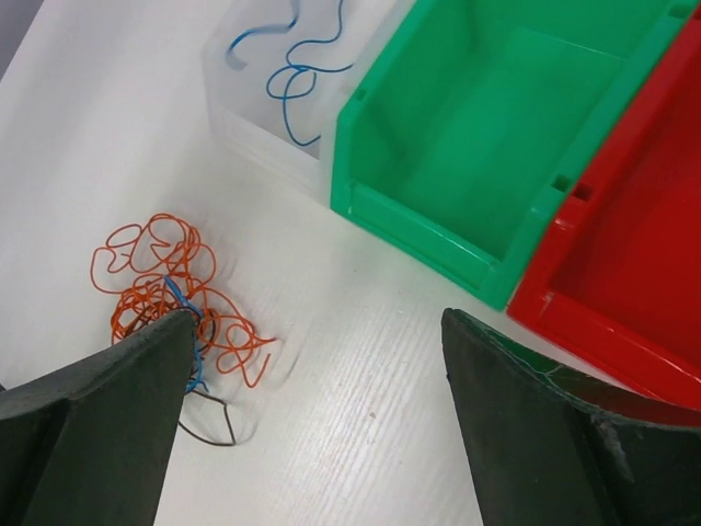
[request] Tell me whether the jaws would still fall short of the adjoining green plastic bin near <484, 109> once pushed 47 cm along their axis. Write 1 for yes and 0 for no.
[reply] 0
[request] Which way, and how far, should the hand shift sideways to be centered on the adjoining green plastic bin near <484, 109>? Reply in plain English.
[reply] Taken left-right from the claw, the adjoining green plastic bin near <484, 109> is located 11 cm to the right.
